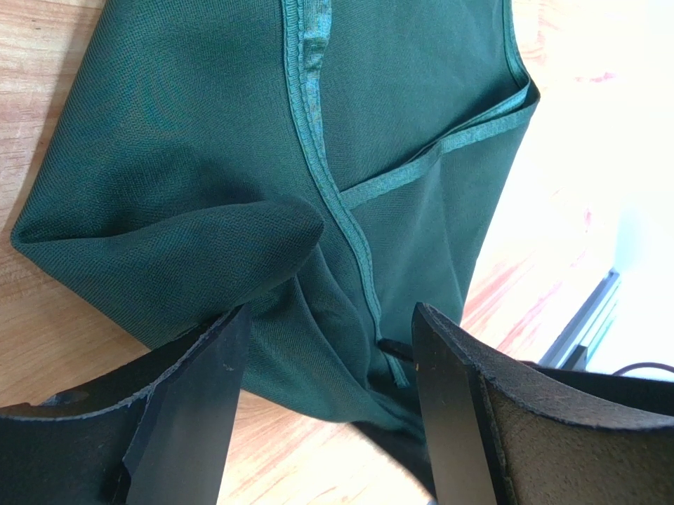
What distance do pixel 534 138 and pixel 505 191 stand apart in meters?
0.06

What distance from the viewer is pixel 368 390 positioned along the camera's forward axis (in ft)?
0.66

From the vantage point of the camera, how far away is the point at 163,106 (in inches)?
4.98

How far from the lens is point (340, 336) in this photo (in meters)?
0.18

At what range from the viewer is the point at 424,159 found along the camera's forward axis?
22.1 cm

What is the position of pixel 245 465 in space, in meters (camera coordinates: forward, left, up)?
(0.173, 0.035, -0.082)

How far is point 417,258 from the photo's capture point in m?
0.24

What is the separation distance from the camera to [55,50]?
0.10m

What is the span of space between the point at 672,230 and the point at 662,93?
0.18 m

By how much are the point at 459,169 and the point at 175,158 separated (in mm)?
171

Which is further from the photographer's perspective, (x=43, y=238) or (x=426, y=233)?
(x=426, y=233)

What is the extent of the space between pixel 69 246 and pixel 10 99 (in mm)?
35

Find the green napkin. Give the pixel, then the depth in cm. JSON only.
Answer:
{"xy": [192, 158], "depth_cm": 13.7}

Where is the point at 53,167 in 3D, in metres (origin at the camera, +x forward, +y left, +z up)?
(0.106, 0.067, 0.020)

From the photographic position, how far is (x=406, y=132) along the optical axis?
0.21 m

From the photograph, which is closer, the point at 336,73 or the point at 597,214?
the point at 336,73

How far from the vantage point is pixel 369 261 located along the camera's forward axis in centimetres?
20.3

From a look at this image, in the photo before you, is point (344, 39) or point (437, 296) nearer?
point (344, 39)
